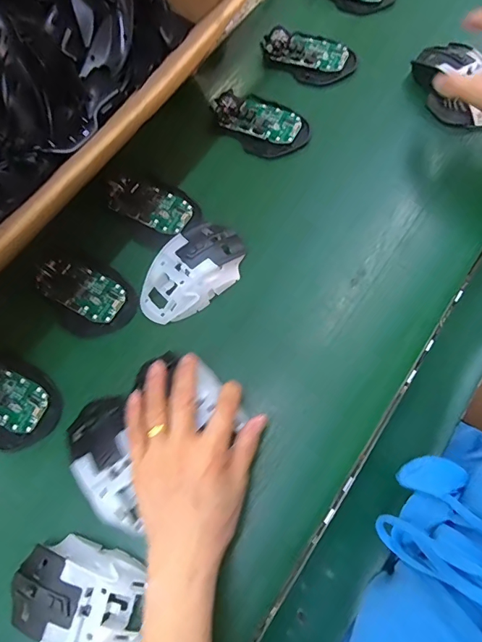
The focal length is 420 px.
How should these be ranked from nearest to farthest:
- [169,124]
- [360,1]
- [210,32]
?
[210,32]
[169,124]
[360,1]

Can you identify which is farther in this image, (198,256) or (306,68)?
(306,68)

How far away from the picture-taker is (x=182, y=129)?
482 millimetres

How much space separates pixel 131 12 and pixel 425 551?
1.728ft

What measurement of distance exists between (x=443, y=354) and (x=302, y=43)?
1.336ft

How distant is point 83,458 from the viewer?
1.108 ft

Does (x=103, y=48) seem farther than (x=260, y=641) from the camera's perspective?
Yes

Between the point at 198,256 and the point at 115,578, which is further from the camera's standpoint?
the point at 198,256

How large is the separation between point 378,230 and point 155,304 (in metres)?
0.234

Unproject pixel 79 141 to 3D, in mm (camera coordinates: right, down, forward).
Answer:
(-149, -167, 391)

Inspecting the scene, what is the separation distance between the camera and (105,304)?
16.29 inches

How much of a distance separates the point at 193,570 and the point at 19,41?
18.63 inches

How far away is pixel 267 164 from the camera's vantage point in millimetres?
468

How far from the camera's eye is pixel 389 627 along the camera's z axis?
0.760ft

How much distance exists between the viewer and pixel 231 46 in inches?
22.42

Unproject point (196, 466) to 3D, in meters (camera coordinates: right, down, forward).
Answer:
(-0.032, 0.104, 0.302)

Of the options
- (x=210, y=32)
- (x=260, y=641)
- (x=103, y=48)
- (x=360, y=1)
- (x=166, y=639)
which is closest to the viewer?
(x=166, y=639)

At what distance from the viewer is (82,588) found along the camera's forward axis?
30.5 centimetres

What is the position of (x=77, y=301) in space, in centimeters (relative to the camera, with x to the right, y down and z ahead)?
(-16.1, -2.0, 41.6)

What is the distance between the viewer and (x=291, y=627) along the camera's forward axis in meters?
0.313

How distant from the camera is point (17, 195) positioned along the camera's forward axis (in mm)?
377

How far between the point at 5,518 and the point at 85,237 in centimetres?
27.0

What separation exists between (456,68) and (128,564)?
56.9 cm
